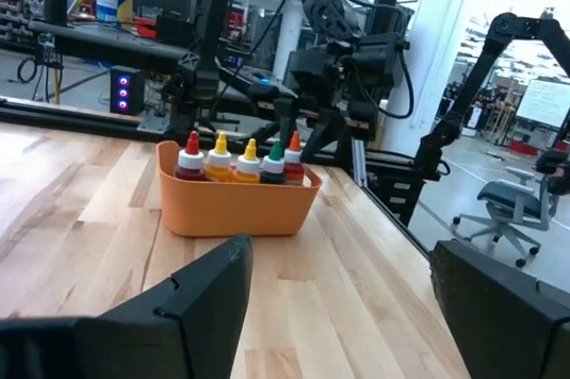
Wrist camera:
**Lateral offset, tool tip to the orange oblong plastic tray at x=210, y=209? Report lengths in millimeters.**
left: 136

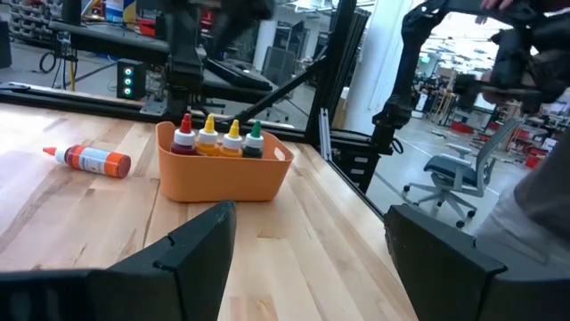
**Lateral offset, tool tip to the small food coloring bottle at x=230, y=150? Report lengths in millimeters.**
left: 101

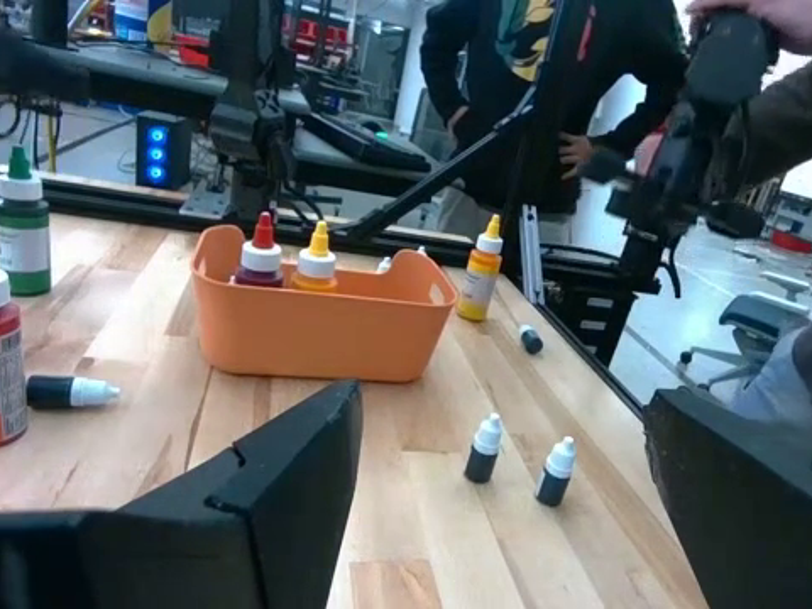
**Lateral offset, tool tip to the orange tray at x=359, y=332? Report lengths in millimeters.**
left: 91

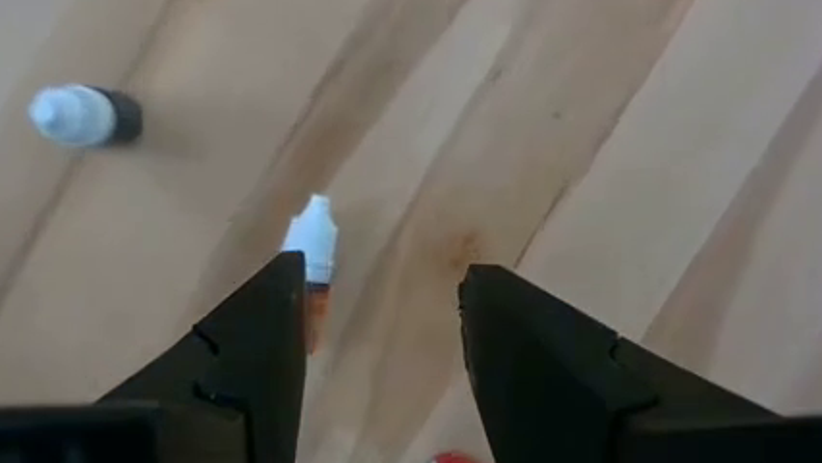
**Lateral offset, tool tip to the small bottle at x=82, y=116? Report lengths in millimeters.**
left: 78

